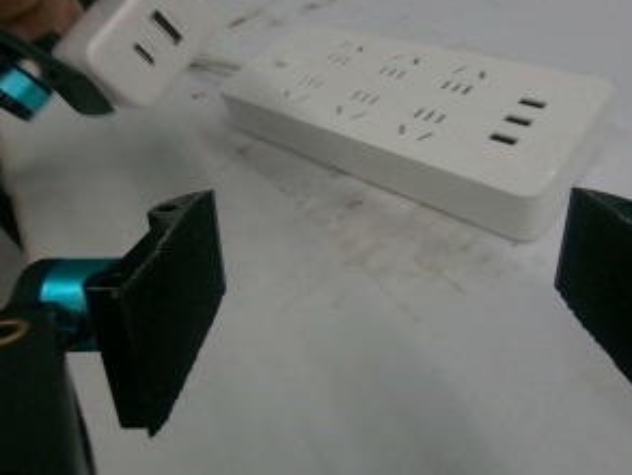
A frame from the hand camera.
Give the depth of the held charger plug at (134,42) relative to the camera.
It's roughly 17.7 centimetres from the lens.
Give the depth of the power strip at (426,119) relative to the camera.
It's roughly 22.9 centimetres from the lens.
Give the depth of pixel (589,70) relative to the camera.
It's roughly 26.4 centimetres from the lens.
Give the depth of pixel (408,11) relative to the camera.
It's roughly 36.7 centimetres from the lens.
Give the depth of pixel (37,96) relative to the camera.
It's roughly 18.9 centimetres from the lens.
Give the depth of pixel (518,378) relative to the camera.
It's roughly 16.7 centimetres from the lens.
